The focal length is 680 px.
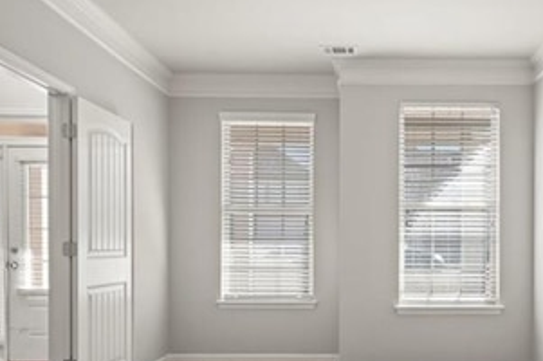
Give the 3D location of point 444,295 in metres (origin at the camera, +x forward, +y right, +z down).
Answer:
(5.95, 1.56, 1.03)

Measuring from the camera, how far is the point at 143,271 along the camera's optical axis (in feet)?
20.1

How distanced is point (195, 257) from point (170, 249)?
255mm

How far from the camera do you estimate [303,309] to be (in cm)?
661

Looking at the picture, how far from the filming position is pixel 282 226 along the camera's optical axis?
6.75 m

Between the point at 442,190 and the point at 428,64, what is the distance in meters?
1.12

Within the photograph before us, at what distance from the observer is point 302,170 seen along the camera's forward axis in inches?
267

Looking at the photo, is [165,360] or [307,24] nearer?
[307,24]

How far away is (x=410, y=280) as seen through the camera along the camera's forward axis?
6022mm

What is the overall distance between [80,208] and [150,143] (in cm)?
175

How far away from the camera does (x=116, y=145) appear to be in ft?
17.8

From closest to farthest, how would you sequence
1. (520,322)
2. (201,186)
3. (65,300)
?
(65,300) < (520,322) < (201,186)

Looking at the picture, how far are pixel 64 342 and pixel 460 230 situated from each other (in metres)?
3.39

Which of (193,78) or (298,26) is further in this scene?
(193,78)

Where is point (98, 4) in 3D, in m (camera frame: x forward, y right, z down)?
(4.92, -1.12, -1.15)

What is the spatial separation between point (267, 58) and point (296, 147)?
39.0 inches

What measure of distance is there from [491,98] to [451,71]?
0.43 meters

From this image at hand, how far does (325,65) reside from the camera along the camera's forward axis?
6383 mm

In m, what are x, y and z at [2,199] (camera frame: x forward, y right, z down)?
(7.10, -2.56, 0.21)

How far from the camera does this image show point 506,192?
19.4 feet

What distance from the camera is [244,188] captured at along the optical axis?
681cm

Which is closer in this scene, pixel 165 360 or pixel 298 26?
pixel 298 26

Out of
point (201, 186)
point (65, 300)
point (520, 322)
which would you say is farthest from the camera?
point (201, 186)
